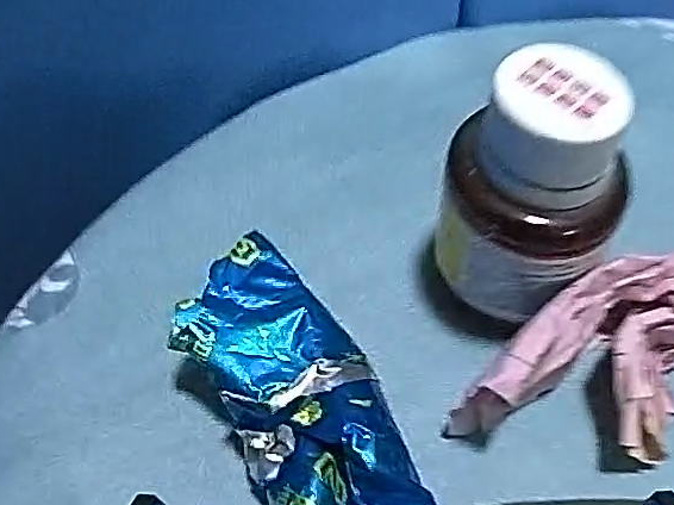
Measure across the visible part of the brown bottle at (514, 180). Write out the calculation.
Physical span ≈ 4.2 cm
Opposite edges: (445, 169), (626, 198)
Apparent span = sqrt((626 - 445)^2 + (198 - 169)^2) = 183 px
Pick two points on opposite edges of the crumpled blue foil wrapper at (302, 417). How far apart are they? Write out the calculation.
Physical span ≈ 3.6 cm
Opposite edges: (237, 449), (379, 381)
Apparent span = sqrt((379 - 237)^2 + (449 - 381)^2) = 157 px
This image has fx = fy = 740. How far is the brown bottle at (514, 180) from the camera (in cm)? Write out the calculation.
Distance from the camera = focal length * physical span / apparent span = 740 * 4.2 / 183 = 17.0 cm
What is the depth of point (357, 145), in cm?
23.1
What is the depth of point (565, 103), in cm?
14.1
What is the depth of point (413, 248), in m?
0.208
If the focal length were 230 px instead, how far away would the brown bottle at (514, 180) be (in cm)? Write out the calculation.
Distance from the camera = focal length * physical span / apparent span = 230 * 4.2 / 183 = 5.3 cm
